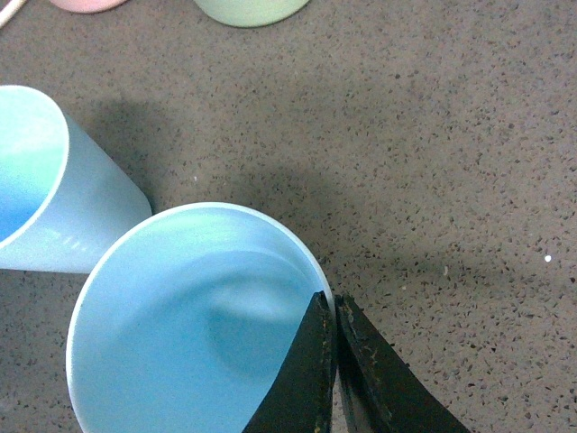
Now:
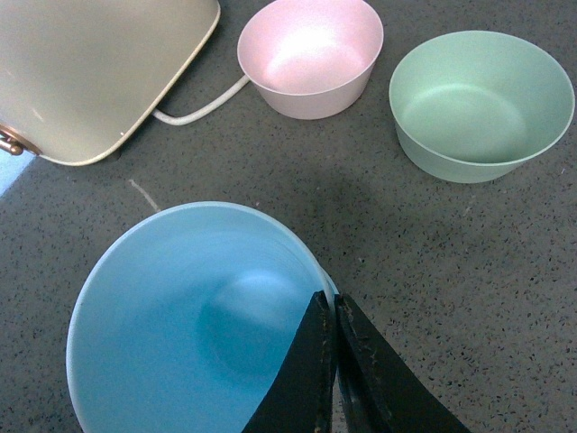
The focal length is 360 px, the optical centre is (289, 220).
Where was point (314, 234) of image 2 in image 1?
[125, 120]
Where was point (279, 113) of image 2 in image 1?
[71, 13]
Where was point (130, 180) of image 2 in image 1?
out of view
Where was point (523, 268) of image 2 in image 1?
[336, 86]
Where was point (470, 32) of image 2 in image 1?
out of view
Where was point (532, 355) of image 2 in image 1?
[355, 163]
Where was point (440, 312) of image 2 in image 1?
[261, 153]
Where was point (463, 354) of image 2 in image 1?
[290, 185]
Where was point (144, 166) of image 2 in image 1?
out of view
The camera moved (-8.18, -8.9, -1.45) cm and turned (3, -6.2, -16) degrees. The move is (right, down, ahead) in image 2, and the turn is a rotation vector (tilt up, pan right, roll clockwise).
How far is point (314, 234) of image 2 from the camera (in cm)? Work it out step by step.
Match in image 1: (125, 120)
Lens distortion: small
Without the rotation = (125, 120) rotated by (-3, 6.2, 16) degrees = (201, 109)
Disparity in y = 109 - 234 = -125 px
Pixels from centre = 109 - 220 = -111 px
Depth = (focal length × move down - pixels from centre × move ahead) / disparity = (360 × (-8.9) - (-111) × (-1.45)) / (-125) = (-3204 - 160.95) / (-125) = -3364.95 / (-125) = 26.9 cm
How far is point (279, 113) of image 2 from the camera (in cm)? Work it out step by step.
Match in image 1: (71, 13)
Lens distortion: small
Without the rotation = (71, 13) rotated by (-3, 6.2, 16) degrees = (183, 4)
Disparity in y = 4 - 113 = -109 px
Pixels from centre = 4 - 220 = -216 px
Depth = (focal length × move down - pixels from centre × move ahead) / disparity = (360 × (-8.9) - (-216) × (-1.45)) / (-109) = (-3204 - 313.2) / (-109) = -3517.2 / (-109) = 32.3 cm
